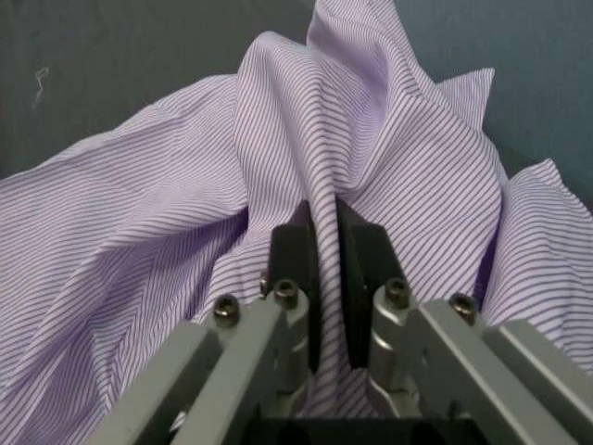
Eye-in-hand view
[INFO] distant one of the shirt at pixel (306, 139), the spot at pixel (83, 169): The spot at pixel (83, 169)
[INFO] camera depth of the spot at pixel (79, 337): 150 mm
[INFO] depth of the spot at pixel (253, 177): 155 mm
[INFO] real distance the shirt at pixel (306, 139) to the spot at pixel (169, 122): 103 mm
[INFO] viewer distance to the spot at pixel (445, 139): 151 mm
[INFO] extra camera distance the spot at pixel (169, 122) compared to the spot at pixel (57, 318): 48 mm
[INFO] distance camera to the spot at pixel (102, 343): 152 mm
